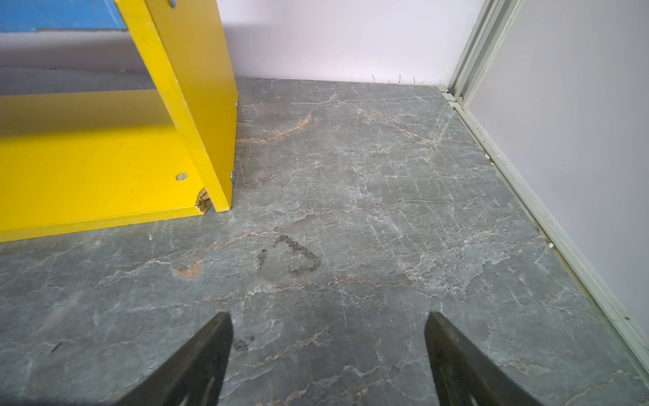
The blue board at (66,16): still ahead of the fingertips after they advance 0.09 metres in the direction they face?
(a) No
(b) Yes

(a) No

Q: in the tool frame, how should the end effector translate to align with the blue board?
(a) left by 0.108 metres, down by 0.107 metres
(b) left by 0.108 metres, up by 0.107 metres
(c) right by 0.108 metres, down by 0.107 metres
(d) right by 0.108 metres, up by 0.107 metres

(b) left by 0.108 metres, up by 0.107 metres

